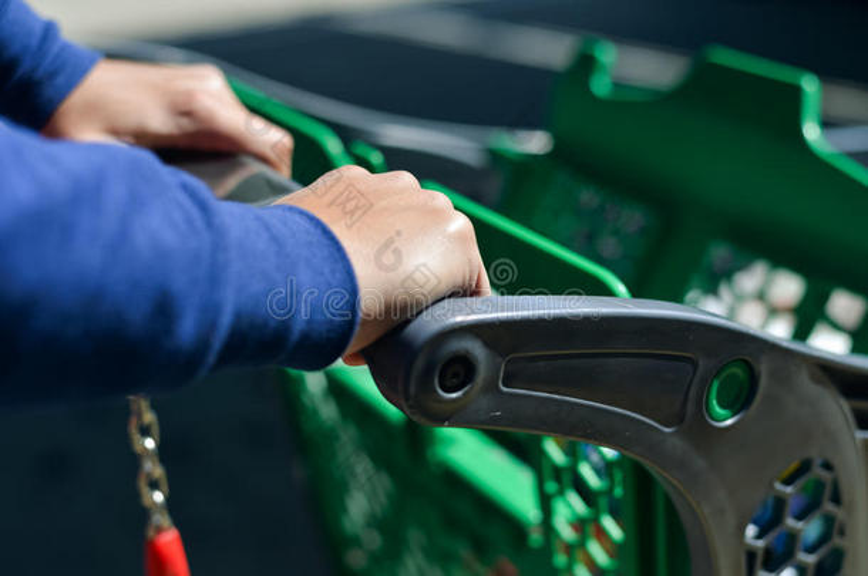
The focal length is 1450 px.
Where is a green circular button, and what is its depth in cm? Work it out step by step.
Location: (730, 391)
Edges: (715, 421), (744, 361)
Apparent size = sqrt((744 - 715)^2 + (421 - 361)^2) = 67 px
Real size: about 3.3 cm
Distance from the camera = focal length * real size / apparent size = 1450 * 3.3 / 67 = 71.4 cm
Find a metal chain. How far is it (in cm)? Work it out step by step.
Location: (148, 464)
Edges: (138, 396), (160, 531)
Apparent size = sqrt((160 - 138)^2 + (531 - 396)^2) = 137 px
Real size: about 7.3 cm
Distance from the camera = focal length * real size / apparent size = 1450 * 7.3 / 137 = 77.3 cm
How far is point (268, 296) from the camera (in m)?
0.585
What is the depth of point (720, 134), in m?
1.128
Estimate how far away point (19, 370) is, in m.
0.554
